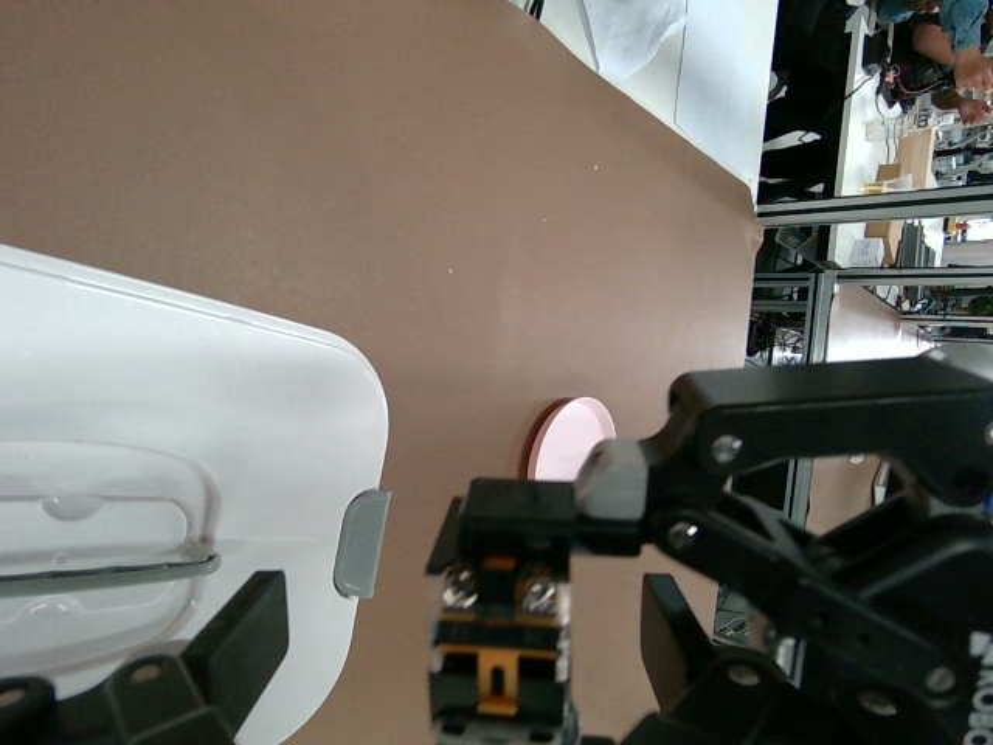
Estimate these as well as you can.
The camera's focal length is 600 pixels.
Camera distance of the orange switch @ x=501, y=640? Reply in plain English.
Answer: The camera's distance to the orange switch @ x=501, y=640 comes out to 5.7 inches.
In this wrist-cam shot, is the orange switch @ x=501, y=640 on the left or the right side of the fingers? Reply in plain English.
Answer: To bring the tool in line with the orange switch @ x=501, y=640, nudge it right.
